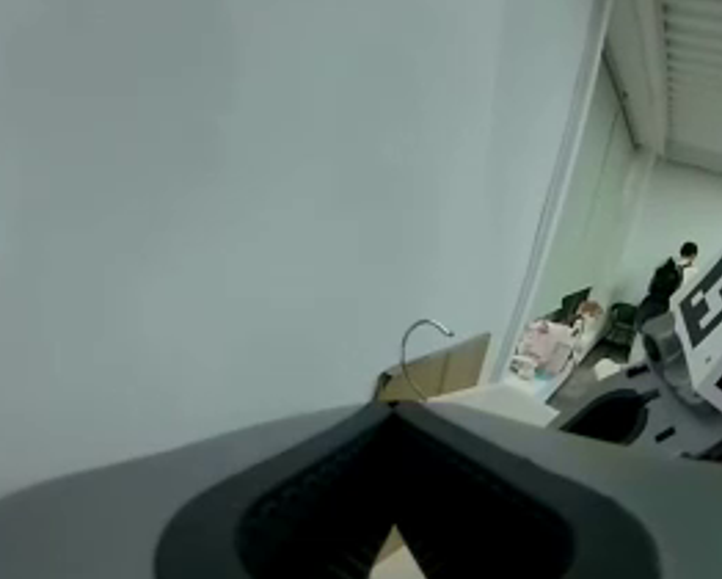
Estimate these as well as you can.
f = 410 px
Weighing the point at column 657, row 255 against the point at column 362, row 279 for camera distance, the nearer is the point at column 362, row 279.
From the lens, the point at column 516, row 230 is about 52 inches away.
The point at column 155, row 445 sits 22 inches from the camera.
From the look of it, the point at column 384, row 241 is 31 inches from the camera.
The 3D distance between the point at column 227, row 412 and the point at column 155, row 445 comes to 5 inches.
Taking depth into account, the point at column 657, row 255 and the point at column 516, row 230 are 182 inches apart.
